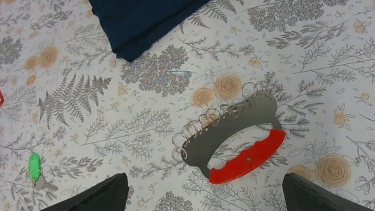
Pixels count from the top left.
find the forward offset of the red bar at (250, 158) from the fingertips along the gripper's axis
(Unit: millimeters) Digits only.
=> 135
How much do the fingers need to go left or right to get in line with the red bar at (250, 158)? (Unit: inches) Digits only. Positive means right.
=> 2.2
